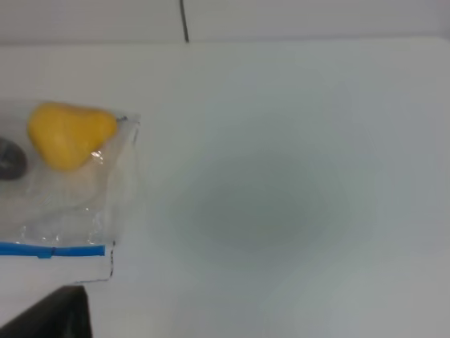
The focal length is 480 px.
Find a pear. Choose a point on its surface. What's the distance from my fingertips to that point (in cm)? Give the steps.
Where the fingertips would meet: pixel (274, 319), depth: about 12.0 cm
Pear: pixel (68, 133), depth: about 48.8 cm
Ahead = object depth - fingertip depth = 48.8 - 12.0 = 36.8 cm
Right of the fingertips: about -19.2 cm
Down from the fingertips: about -9.2 cm
Total distance = sqrt(ahead^2 + right^2 + down^2) = sqrt(36.8^2 + (-19.2)^2 + (-9.2)^2) = 42.5 cm
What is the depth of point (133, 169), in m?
0.54
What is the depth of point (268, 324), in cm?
42.4
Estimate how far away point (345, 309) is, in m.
0.43
